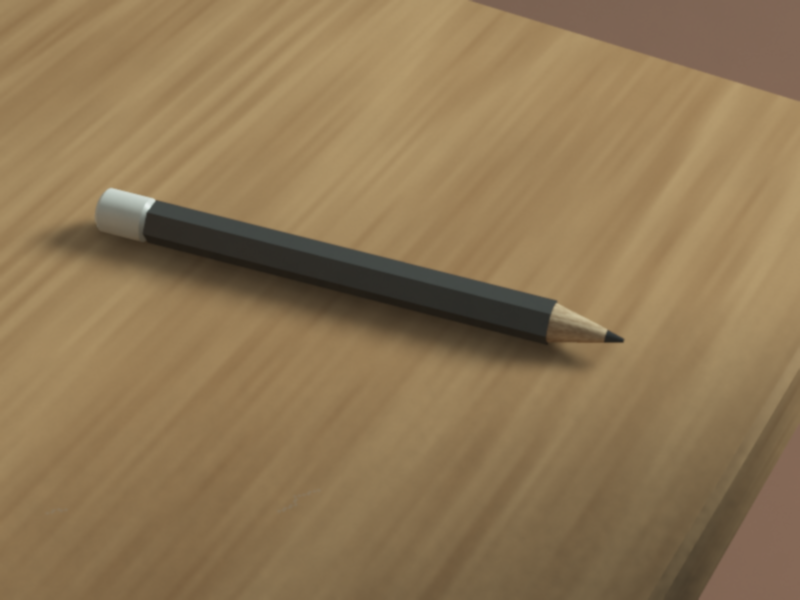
Query: What is the true 3D distance from the spot at (521, 296) to the spot at (283, 467)?
Result: 68 mm
Query: Give the depth of the pencil at pixel (345, 270) relative to the camera.
Result: 457 mm
Query: From the camera, how far is the spot at (145, 208)?
Result: 469 mm
